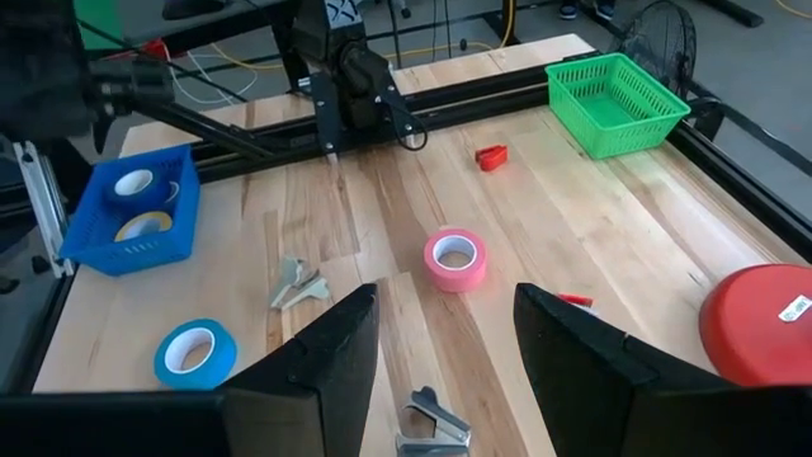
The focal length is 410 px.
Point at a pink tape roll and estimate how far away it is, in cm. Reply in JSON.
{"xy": [454, 259], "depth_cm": 42.8}
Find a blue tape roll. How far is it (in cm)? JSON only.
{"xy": [193, 352], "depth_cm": 38.4}
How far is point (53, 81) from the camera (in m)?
0.305
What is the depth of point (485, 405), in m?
0.330
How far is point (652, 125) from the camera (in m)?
0.472
